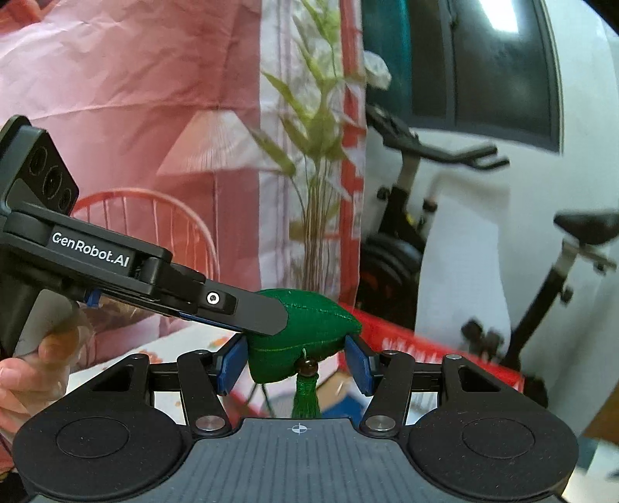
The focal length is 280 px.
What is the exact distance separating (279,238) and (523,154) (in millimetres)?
927

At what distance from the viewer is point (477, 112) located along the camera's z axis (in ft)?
3.01

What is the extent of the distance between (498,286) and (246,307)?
0.98 metres

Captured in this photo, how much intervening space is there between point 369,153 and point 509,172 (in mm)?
592

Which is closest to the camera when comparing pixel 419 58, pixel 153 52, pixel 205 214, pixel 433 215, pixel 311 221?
pixel 153 52

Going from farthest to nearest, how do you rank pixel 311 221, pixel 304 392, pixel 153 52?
pixel 311 221
pixel 153 52
pixel 304 392

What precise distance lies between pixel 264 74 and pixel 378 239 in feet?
2.19

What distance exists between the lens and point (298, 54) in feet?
1.80

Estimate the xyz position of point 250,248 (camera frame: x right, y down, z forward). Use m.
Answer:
(-0.103, -0.053, 0.654)

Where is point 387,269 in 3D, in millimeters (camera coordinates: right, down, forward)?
(321, -7, 986)

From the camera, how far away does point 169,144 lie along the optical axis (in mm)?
441

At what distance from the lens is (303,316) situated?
137 mm

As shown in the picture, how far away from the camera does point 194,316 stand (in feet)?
0.40

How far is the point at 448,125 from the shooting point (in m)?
1.03

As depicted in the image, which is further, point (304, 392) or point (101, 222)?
point (101, 222)

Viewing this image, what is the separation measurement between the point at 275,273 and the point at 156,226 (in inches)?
13.22

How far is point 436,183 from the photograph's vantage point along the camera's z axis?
1045mm

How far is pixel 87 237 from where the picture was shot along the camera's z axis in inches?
3.43

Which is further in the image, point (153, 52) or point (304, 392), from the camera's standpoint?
point (153, 52)

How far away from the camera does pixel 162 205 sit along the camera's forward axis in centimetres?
47.3

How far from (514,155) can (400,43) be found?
33.94 inches

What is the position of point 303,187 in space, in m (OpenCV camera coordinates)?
(0.018, -0.210, 0.703)

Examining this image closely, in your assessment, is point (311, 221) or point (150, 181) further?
point (311, 221)
